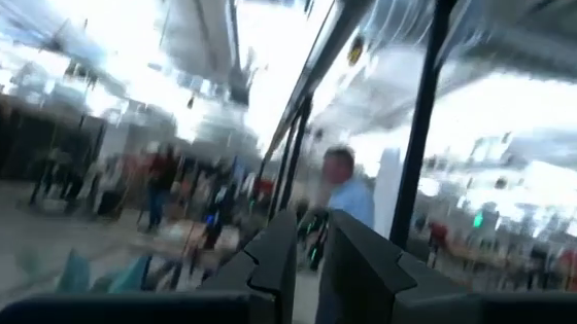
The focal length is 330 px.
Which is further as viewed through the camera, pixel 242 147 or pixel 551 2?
pixel 242 147

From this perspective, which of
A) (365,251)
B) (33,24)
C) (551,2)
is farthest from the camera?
(33,24)

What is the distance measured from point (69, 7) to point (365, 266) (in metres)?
3.935

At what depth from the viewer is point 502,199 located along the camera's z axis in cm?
352.8

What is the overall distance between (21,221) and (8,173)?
2.021ft

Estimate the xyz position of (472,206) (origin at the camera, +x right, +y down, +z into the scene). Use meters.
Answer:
(2.001, 0.483, 3.600)

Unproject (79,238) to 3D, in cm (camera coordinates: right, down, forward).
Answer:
(-207.1, 75.7, 326.5)

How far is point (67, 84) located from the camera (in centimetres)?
374.4

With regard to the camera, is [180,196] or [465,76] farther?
[180,196]

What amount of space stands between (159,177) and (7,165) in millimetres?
1554

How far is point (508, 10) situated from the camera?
6.920 feet

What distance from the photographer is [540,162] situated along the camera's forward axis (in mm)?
3516

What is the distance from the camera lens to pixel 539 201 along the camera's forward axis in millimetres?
3415

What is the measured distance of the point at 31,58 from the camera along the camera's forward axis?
358.4 centimetres

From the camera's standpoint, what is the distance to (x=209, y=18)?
9.470ft

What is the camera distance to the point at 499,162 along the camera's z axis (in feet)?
11.858

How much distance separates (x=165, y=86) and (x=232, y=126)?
896 millimetres

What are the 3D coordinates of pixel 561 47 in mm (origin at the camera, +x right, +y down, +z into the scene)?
(1868, -784, 2282)

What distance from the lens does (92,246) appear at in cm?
316.7

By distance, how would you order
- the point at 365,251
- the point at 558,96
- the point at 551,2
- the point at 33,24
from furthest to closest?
the point at 33,24 → the point at 558,96 → the point at 551,2 → the point at 365,251

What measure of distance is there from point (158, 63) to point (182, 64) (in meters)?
0.294

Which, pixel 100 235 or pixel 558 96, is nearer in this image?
pixel 558 96

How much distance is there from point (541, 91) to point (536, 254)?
5.574 feet
